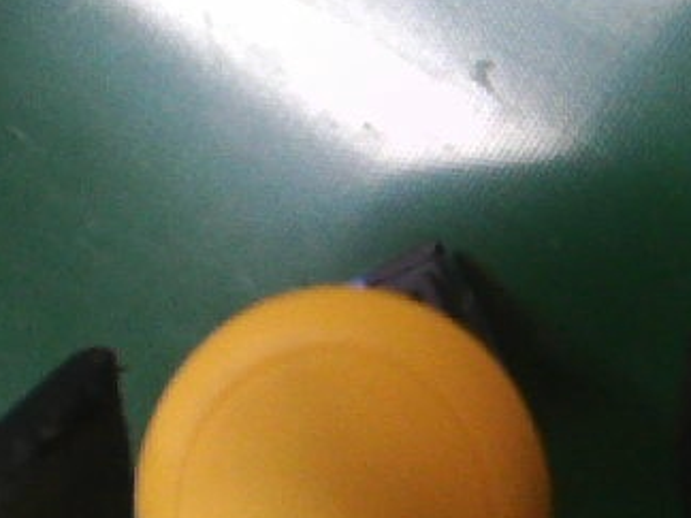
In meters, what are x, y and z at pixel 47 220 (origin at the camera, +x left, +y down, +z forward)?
(0.050, -0.007, 0.181)

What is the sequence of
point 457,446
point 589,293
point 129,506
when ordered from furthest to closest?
point 589,293 > point 129,506 > point 457,446

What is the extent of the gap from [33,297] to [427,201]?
68mm

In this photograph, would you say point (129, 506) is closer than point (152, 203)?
Yes

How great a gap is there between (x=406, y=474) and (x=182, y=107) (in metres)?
0.10

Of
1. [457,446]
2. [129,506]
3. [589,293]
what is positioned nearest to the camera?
[457,446]

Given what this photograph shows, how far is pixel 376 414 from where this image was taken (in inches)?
3.81

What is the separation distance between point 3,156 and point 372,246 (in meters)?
0.07

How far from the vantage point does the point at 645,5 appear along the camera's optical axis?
0.17 meters

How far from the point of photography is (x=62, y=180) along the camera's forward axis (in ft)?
0.59

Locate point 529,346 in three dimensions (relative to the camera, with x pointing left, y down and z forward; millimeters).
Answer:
(-30, 14, 170)

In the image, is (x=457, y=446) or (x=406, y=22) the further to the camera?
(x=406, y=22)

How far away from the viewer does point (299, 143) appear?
0.573 ft

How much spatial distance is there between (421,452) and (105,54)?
10.9 cm

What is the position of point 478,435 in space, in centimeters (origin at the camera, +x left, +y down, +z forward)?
(-1.2, 1.6, 9.7)

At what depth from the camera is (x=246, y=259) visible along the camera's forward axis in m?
0.18

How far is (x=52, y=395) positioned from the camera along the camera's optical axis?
0.338 feet

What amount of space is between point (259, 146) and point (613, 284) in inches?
2.45

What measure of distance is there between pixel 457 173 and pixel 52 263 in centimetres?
7.0

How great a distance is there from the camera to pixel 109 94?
0.18m

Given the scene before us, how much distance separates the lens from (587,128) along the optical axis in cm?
16.8

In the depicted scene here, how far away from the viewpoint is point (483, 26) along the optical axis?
0.17 meters
